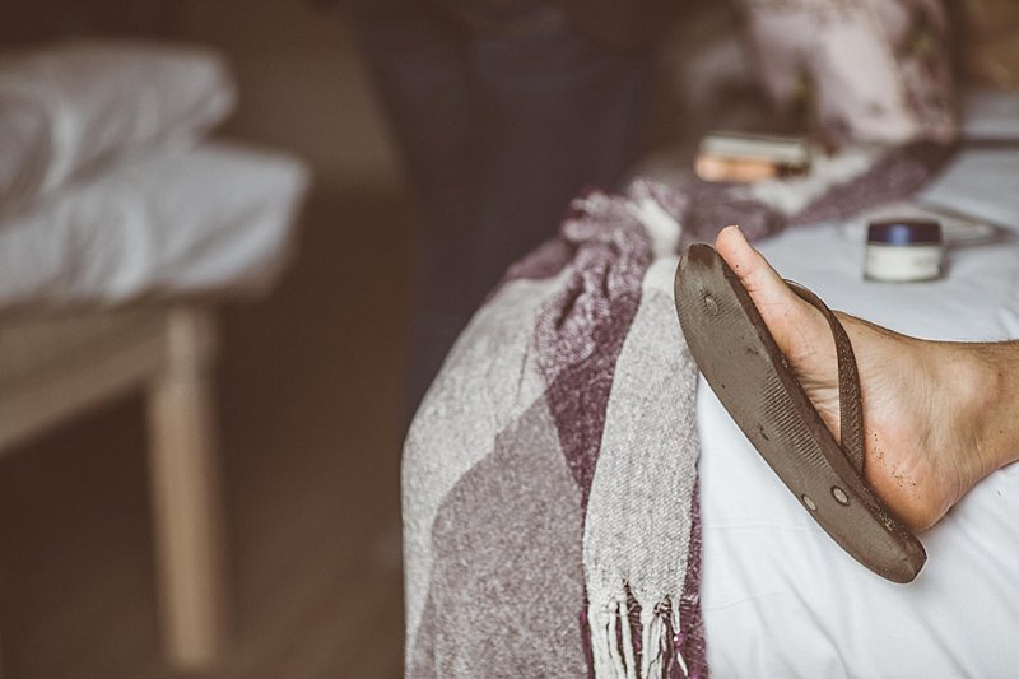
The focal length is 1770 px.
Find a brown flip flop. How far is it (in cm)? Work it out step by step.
Location: (790, 413)
Endpoints: (683, 257), (907, 581)
Apparent size = √((907 − 683)² + (581 − 257)²) = 394 px
Real size ≈ 27.3 cm
Depth = focal length × real size / apparent size = 1770 × 27.3 / 394 = 122.6 cm
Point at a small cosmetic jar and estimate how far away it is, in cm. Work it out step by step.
Location: (903, 251)
Endpoints: (865, 256), (943, 245)
Apparent size = √((943 − 865)² + (256 − 245)²) = 79 px
Real size ≈ 6.7 cm
Depth = focal length × real size / apparent size = 1770 × 6.7 / 79 = 150.1 cm
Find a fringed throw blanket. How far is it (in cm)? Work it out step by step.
Location: (582, 445)
Endpoints: (471, 674), (705, 189)
Apparent size = √((705 − 471)² + (674 − 189)²) = 538 px
Real size ≈ 41.3 cm
Depth = focal length × real size / apparent size = 1770 × 41.3 / 538 = 135.9 cm
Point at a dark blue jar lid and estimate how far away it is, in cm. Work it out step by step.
Location: (904, 232)
Endpoints: (868, 232), (940, 231)
Apparent size = √((940 − 868)² + (232 − 231)²) = 72 px
Real size ≈ 6.3 cm
Depth = focal length × real size / apparent size = 1770 × 6.3 / 72 = 154.9 cm
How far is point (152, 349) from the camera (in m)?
2.23
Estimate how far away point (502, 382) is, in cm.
138.4
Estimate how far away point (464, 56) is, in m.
2.04
